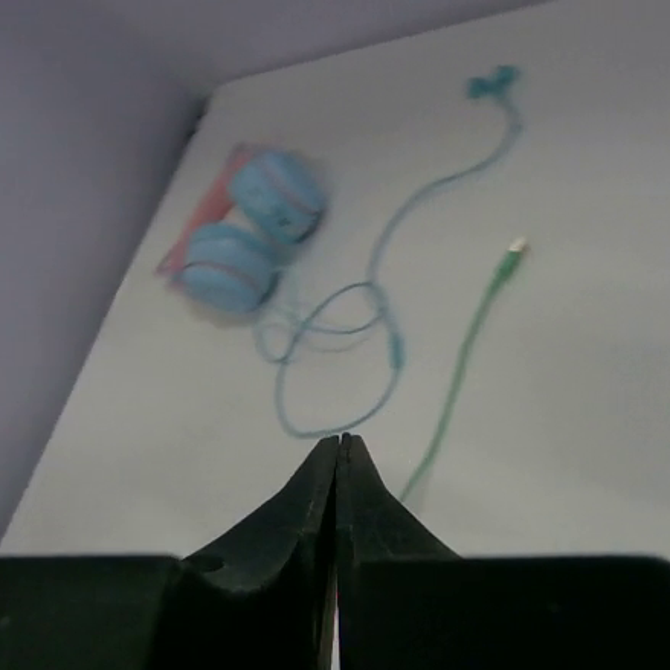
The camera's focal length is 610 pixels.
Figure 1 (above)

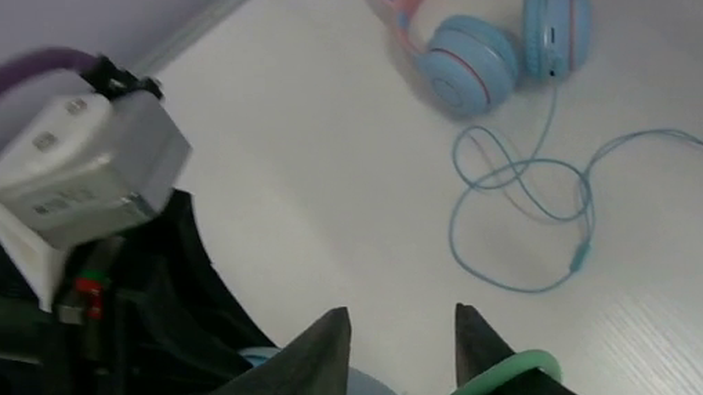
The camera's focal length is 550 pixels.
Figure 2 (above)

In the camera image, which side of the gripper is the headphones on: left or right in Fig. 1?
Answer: left
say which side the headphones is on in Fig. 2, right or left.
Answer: right
